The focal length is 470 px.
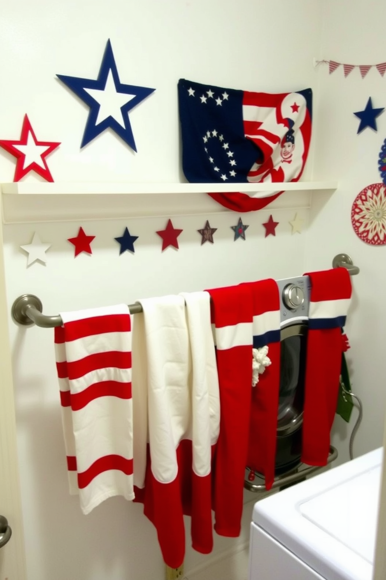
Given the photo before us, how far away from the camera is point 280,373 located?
1.46m

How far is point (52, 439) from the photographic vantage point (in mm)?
1262

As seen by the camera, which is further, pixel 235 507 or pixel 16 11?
pixel 235 507

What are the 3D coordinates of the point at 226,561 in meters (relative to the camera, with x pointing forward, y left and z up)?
(1.69, -0.12, -0.98)

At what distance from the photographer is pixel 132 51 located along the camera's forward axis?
122cm

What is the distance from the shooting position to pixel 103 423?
110 cm

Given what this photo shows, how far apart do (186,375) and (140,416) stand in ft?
0.51

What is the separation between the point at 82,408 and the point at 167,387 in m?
0.22

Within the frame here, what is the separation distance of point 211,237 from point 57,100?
60 centimetres

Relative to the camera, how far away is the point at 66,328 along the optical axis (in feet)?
3.25

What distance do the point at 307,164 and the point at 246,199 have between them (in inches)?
13.9

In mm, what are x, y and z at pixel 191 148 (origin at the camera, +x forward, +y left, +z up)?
(1334, 4, 403)

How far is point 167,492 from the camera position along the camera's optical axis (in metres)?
1.14

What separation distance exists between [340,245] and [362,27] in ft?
2.26

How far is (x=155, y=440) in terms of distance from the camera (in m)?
1.12

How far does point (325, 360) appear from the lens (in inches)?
56.6

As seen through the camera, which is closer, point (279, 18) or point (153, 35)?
point (153, 35)

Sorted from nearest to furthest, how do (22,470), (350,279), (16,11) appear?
(16,11), (22,470), (350,279)

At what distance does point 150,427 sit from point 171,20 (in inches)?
42.1

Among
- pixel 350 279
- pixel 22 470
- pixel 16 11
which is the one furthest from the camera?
pixel 350 279

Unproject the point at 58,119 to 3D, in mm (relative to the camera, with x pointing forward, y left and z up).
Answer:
(1136, 327, 415)

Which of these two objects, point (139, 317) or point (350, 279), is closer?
point (139, 317)

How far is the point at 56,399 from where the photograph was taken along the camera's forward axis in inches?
49.4
